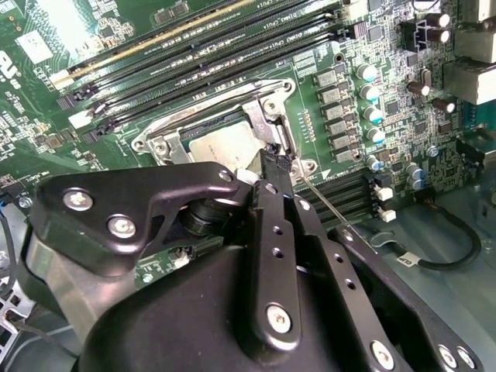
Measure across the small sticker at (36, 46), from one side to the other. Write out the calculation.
Physical size ≈ 1.1 cm
Edge pixels: (26, 53), (44, 41)
Apparent size = sqrt((44 - 26)^2 + (53 - 41)^2) = 22 px
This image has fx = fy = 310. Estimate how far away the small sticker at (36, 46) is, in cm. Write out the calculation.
Depth = focal length * physical size / apparent size = 310 * 1.1 / 22 = 15.5 cm
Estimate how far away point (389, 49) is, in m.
0.17
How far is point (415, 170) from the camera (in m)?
0.20
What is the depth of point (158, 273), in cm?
24.3
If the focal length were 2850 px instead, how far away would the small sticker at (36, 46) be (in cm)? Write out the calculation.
Depth = focal length * physical size / apparent size = 2850 * 1.1 / 22 = 142.5 cm
